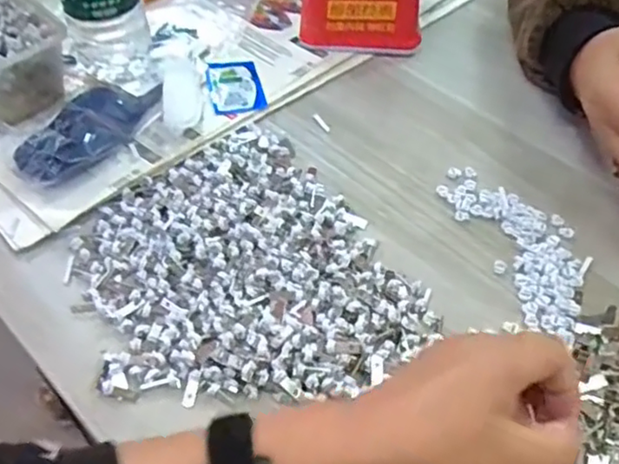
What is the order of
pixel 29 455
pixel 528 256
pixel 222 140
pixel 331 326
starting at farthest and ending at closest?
pixel 222 140, pixel 528 256, pixel 331 326, pixel 29 455

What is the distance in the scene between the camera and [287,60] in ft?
1.874

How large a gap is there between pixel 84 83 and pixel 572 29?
409 mm

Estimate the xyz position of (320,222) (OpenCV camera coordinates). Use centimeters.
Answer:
(0.8, -0.7, 45.1)

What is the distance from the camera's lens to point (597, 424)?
36.4 centimetres

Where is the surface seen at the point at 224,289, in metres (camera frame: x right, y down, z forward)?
(-0.055, 0.037, 0.407)

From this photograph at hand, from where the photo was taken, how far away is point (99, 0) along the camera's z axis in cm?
47.2

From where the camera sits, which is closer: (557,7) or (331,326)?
(331,326)

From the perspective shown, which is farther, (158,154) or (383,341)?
(158,154)

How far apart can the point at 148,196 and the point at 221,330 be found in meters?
0.129

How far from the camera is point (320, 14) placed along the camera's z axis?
1.845 feet

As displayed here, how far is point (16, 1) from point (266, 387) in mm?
376

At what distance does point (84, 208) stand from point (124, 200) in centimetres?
2.8

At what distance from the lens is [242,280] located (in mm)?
411

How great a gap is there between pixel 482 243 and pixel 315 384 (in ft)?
0.546

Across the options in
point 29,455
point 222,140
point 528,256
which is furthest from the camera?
point 222,140

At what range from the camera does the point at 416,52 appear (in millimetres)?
589

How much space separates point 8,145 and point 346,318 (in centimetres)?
28.1

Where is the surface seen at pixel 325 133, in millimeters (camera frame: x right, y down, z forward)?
(13, -80, 517)

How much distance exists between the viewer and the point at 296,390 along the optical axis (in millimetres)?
368

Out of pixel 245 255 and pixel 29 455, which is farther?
pixel 245 255

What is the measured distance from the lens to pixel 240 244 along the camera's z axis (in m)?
0.430

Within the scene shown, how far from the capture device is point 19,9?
502mm
